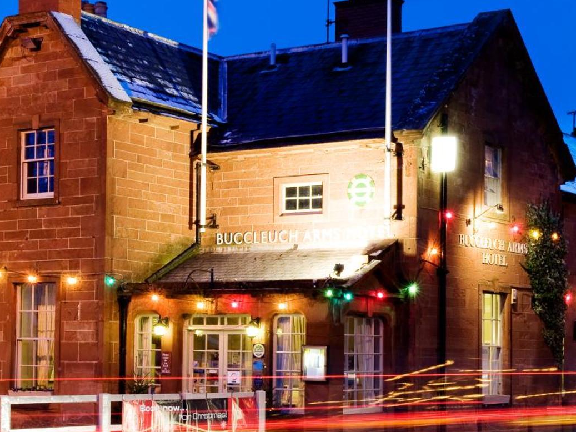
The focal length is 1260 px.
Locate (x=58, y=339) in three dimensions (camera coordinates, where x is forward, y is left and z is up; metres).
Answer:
(26.45, 4.81, -2.59)

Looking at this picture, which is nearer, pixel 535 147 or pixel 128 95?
pixel 128 95

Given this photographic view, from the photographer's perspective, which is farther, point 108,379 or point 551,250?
point 551,250

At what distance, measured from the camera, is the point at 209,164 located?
28439 millimetres

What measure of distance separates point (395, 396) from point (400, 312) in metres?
1.77

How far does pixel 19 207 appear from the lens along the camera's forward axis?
27368mm

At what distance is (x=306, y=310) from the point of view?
25.0 meters

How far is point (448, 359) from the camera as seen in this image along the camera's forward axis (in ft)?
90.2

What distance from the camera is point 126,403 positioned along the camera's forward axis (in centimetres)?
2049

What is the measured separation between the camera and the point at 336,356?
2480cm

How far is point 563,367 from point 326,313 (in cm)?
975

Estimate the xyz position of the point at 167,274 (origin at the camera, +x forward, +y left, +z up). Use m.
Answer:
(27.09, 2.59, -1.25)

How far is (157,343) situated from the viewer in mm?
27160

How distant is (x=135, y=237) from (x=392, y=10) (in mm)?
9720

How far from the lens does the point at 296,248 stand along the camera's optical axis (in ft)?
89.7

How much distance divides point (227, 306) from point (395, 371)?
3753mm

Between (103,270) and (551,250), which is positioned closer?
(103,270)

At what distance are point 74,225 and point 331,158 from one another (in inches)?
223

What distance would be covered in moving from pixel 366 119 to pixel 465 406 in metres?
6.70

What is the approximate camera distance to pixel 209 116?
29.5 metres

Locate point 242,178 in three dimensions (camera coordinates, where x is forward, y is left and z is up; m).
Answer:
(28.38, 1.02, 0.84)
